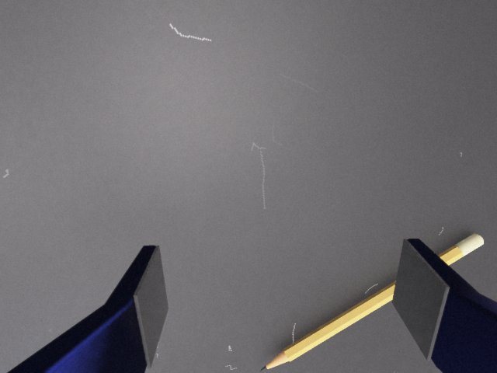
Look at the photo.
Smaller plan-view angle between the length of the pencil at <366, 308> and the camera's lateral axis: 27°
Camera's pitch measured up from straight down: 27°
